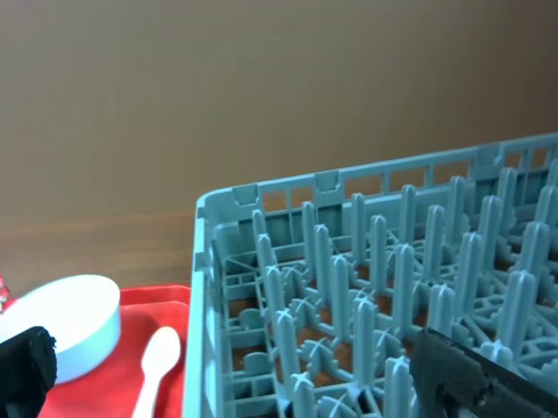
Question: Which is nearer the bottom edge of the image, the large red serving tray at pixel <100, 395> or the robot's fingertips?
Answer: the large red serving tray at pixel <100, 395>

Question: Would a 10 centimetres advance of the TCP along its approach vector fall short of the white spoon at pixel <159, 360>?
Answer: yes

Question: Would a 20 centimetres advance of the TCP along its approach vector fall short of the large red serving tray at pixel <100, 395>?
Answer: no

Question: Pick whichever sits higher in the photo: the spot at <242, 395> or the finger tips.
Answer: the finger tips

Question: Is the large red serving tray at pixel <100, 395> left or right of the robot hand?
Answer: left

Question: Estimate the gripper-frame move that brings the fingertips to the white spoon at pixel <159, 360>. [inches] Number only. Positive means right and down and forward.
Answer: (-2.6, 7.6, 6.9)

